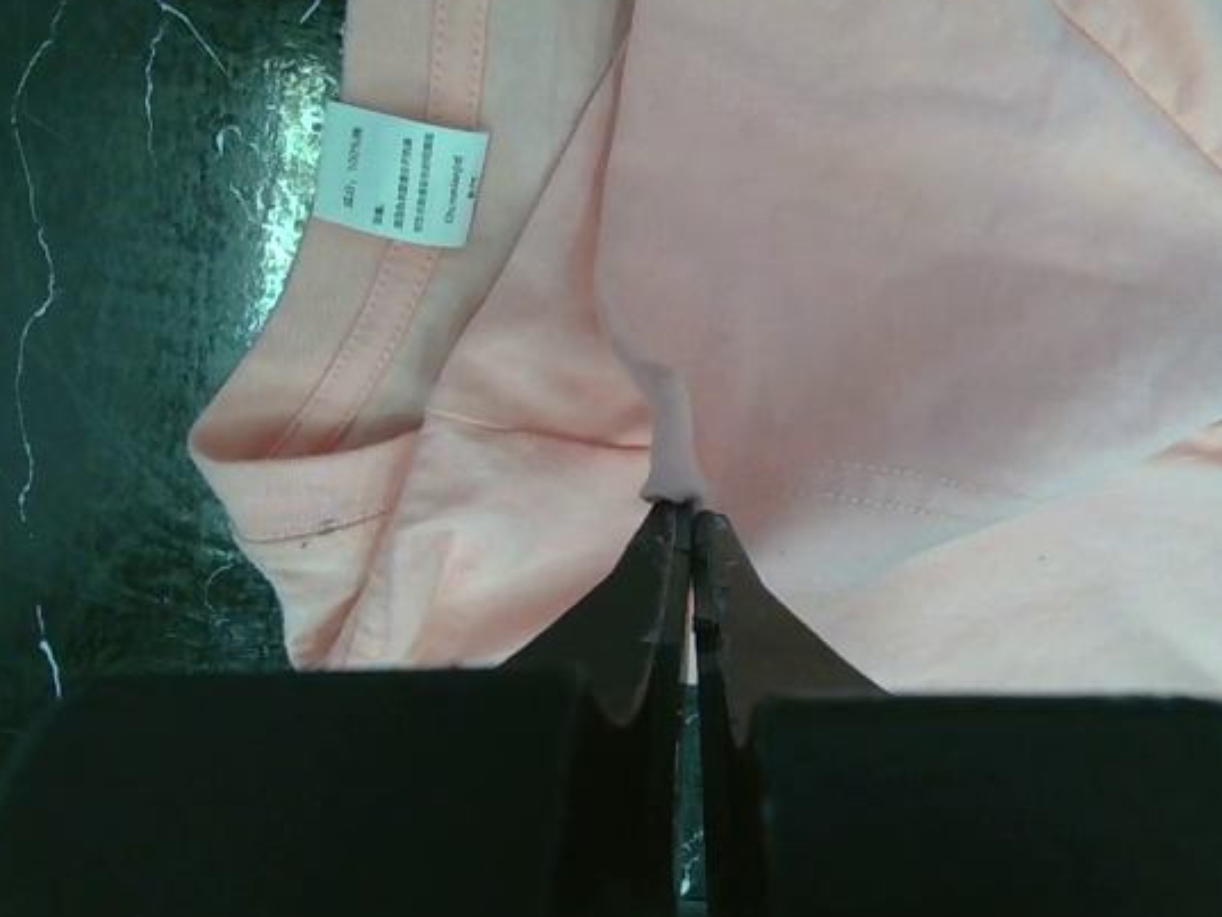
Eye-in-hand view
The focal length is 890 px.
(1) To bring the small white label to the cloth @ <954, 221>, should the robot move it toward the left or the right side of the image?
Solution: right
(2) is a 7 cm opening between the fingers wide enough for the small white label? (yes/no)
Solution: yes
